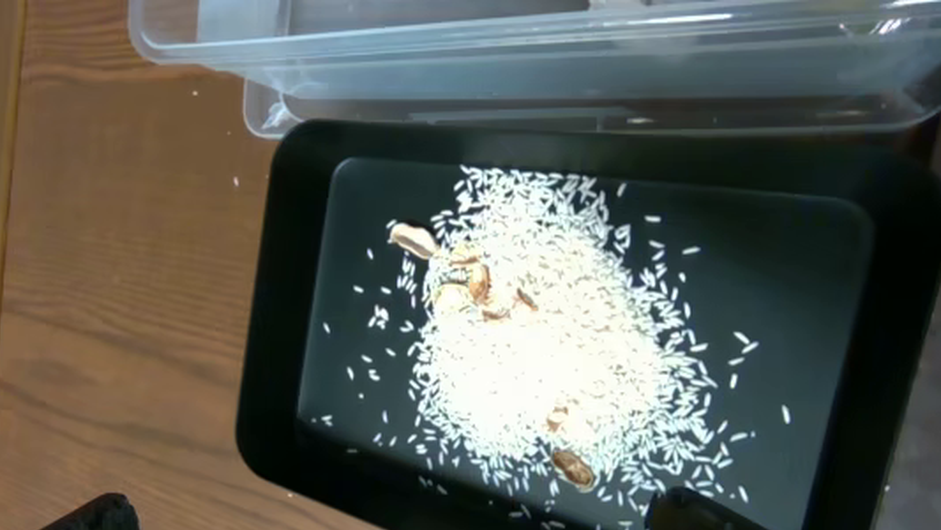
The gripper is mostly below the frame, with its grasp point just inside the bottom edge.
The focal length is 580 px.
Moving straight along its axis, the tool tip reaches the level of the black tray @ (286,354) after 214 mm.
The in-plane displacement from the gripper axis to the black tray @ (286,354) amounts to 57 mm to the left and 90 mm down.
